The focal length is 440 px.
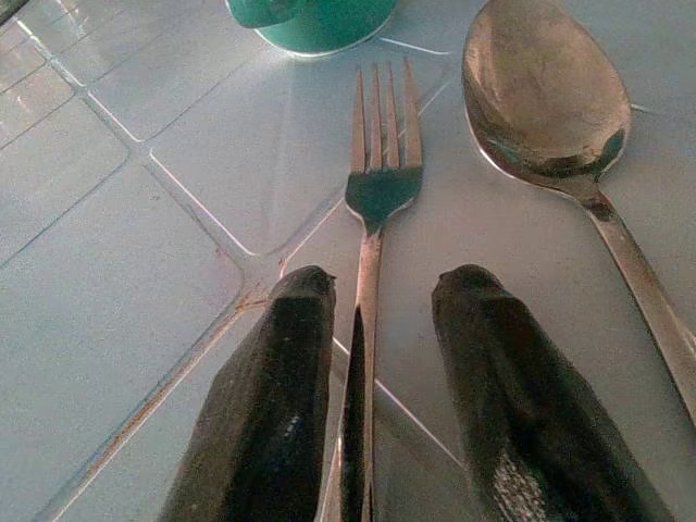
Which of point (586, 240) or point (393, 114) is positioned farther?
point (393, 114)

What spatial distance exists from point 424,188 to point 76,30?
12.22 inches

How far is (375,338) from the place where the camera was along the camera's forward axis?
0.10m

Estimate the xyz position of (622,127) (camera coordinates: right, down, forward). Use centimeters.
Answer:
(6.9, -3.2, 11.0)

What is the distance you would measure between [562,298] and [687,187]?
41mm

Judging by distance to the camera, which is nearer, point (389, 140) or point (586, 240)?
point (586, 240)

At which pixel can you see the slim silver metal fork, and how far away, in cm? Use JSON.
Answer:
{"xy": [382, 175], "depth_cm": 13.2}

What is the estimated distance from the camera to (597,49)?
0.11 metres

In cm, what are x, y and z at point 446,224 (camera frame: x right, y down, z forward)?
(2.6, -0.8, 11.6)

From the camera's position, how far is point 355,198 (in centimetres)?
12.9

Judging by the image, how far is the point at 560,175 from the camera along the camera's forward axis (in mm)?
112

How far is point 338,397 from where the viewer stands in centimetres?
10.1

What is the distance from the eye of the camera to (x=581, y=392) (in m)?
0.07

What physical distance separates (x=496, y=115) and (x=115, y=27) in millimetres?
273

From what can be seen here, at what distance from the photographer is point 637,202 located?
10.4 cm

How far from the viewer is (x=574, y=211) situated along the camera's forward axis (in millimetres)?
108

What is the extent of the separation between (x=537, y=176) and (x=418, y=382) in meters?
0.06

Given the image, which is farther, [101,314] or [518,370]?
[101,314]
